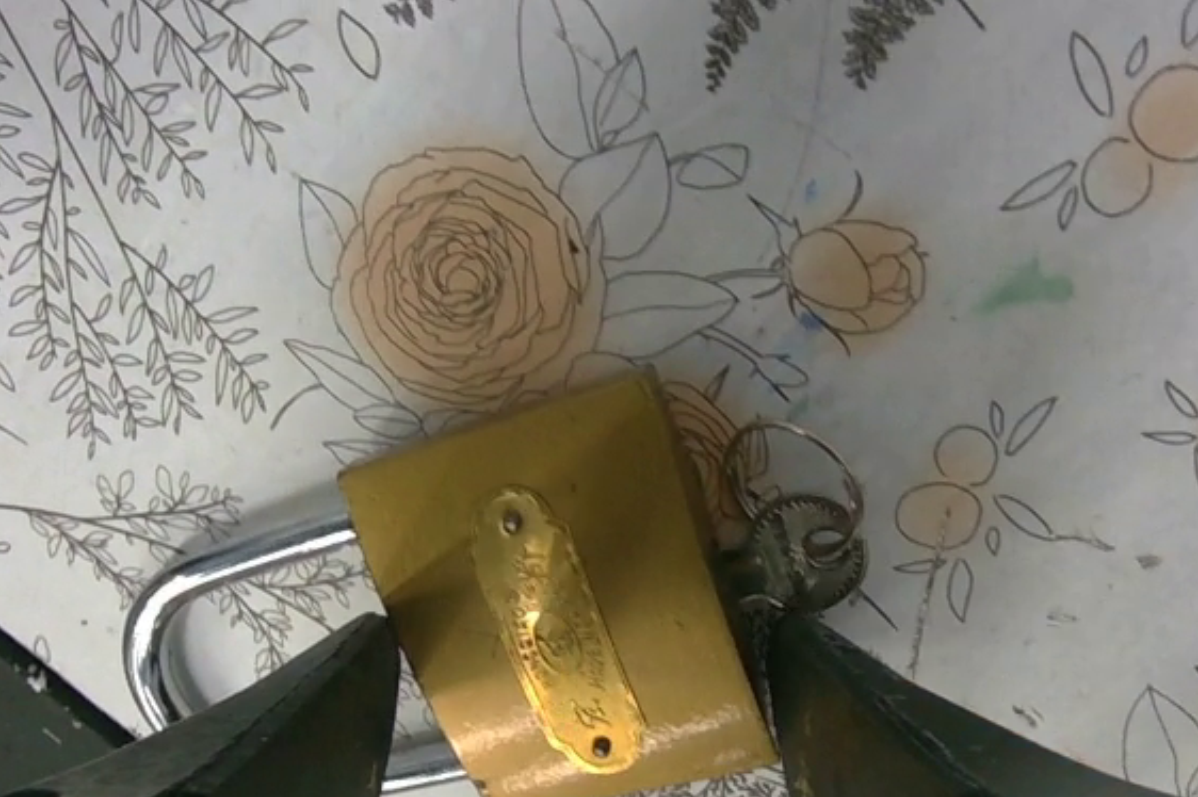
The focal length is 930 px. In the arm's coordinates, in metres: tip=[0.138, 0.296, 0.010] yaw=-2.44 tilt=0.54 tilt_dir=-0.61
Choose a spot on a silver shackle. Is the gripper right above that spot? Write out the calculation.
Silver shackle: at (423, 763)
Spot straight below the gripper: (581, 633)
Error right in the picture ~ -0.031 m
Error up in the picture ~ -0.034 m
Picture right, in the arm's axes = (cos(yaw), sin(yaw)) = (cos(-2.44), sin(-2.44)) = (-0.764, -0.645)
Picture up, in the arm's axes = (-sin(yaw), cos(yaw)) = (0.645, -0.764)
Move = error right * picture right + error up * picture up = -0.031 * (-0.764, -0.645) + (-0.034) * (0.645, -0.764) = (0.002, 0.046) m
Target = tip + move = (0.138, 0.296) + (0.002, 0.046) = (0.140, 0.342) m
Length of the move = sqrt(0.002**2 + 0.046**2) = 0.046 m
Lined up (within 0.02 m)? 0.046 >= 0.02, so no
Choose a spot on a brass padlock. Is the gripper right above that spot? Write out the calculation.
Brass padlock: at (529, 518)
Spot straight below the gripper: (581, 633)
Error right in the picture ~ -0.005 m
Error up in the picture ~ 0.024 m
Picture right, in the arm's axes = (cos(yaw), sin(yaw)) = (cos(-2.44), sin(-2.44)) = (-0.764, -0.645)
Picture up, in the arm's axes = (-sin(yaw), cos(yaw)) = (0.645, -0.764)
Move = error right * picture right + error up * picture up = -0.005 * (-0.764, -0.645) + 0.024 * (0.645, -0.764) = (0.019, -0.015) m
Target = tip + move = (0.138, 0.296) + (0.019, -0.015) = (0.157, 0.281) m
Length of the move = sqrt(0.019**2 + (-0.015)**2) = 0.024 m
Lined up (within 0.02 m)? 0.024 >= 0.02, so no
